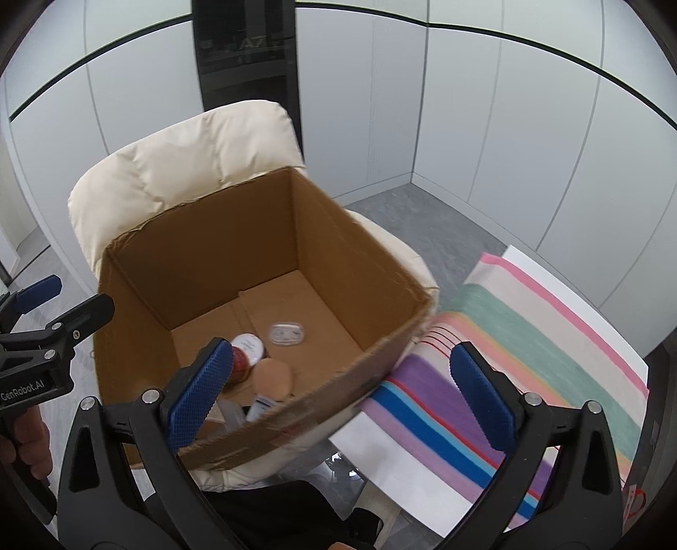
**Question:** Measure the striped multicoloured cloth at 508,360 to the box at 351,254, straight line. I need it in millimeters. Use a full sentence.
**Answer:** Between the striped multicoloured cloth at 508,360 and the box at 351,254, the distance is 295 mm.

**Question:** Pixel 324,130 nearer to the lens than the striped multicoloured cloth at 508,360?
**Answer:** No.

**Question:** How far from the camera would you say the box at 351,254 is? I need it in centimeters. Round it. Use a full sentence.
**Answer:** Seen from the camera, the box at 351,254 lies at a depth of 30 cm.

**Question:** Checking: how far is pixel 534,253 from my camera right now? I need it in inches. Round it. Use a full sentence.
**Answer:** Along the camera's viewing axis, pixel 534,253 is 41 in out.

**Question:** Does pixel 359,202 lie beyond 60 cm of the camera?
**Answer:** Yes.

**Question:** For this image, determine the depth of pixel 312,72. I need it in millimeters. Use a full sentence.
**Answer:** Seen from the camera, pixel 312,72 lies at a depth of 810 mm.

